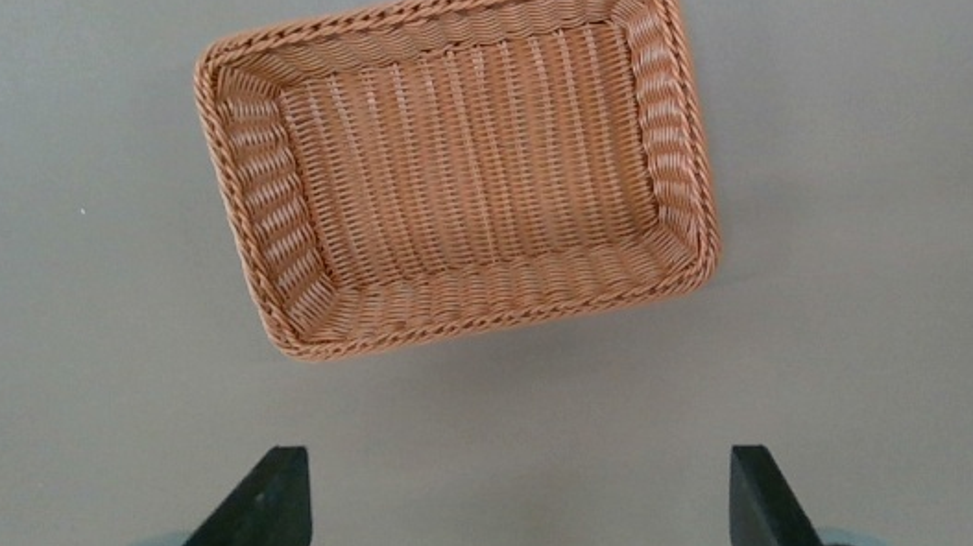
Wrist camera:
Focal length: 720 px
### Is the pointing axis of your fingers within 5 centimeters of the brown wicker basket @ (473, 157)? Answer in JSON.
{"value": false}

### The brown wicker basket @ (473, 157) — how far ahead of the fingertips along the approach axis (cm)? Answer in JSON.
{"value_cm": 40.2}

